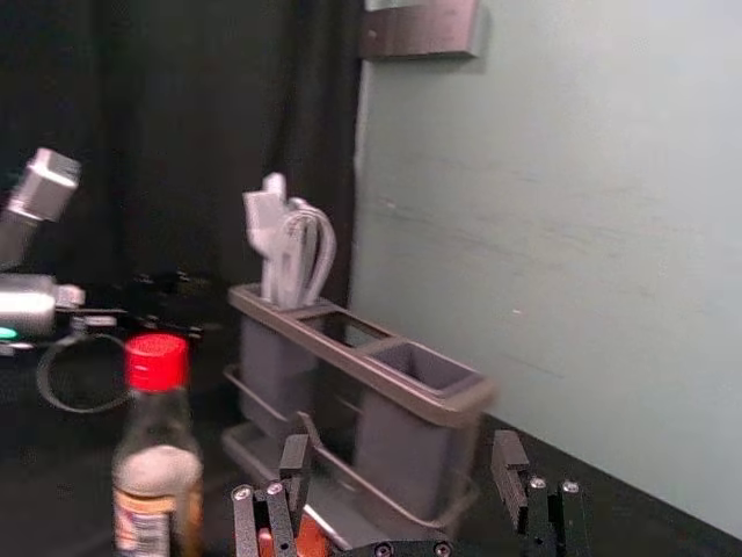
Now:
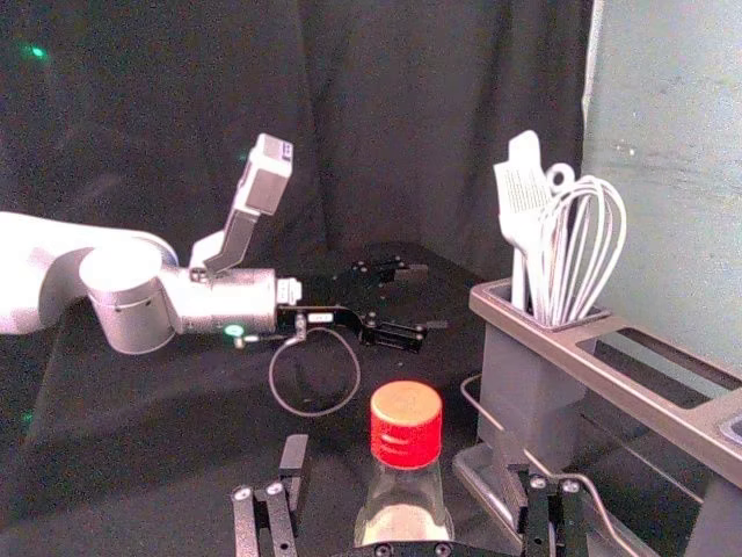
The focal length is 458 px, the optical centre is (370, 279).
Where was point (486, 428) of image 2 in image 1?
[246, 402]
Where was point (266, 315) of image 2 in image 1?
[40, 313]
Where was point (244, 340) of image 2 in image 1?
[15, 347]
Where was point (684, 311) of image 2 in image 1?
[430, 330]
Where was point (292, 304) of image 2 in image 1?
[72, 308]
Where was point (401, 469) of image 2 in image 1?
[152, 392]
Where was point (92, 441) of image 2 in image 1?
out of view
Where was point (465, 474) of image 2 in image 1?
[232, 446]
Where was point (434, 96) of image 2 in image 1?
[230, 143]
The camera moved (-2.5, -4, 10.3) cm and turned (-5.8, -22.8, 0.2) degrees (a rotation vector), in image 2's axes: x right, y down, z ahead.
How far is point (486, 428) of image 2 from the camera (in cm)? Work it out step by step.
In image 1: (246, 402)
Lens distortion: small
Corrected for the turn = (246, 402) rotated by (5.8, 22.8, -0.2) degrees = (433, 351)
Shift in y = 351 - 428 = -77 px
Pixels from centre = 351 - 279 = 72 px
Depth = (focal length * move down - pixels from centre * move ahead) / shift = (458 * (-4) - 72 * 10.3) / (-77) = (-1832 - 741.6) / (-77) = -2573.6 / (-77) = 33.4 cm
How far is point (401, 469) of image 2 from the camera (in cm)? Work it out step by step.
In image 1: (152, 392)
Lens distortion: small
Corrected for the turn = (152, 392) rotated by (5.8, 22.8, -0.2) degrees = (351, 335)
Shift in y = 335 - 469 = -134 px
Pixels from centre = 335 - 279 = 56 px
Depth = (focal length * move down - pixels from centre * move ahead) / shift = (458 * (-4) - 56 * 10.3) / (-134) = (-1832 - 576.8) / (-134) = -2408.8 / (-134) = 18.0 cm
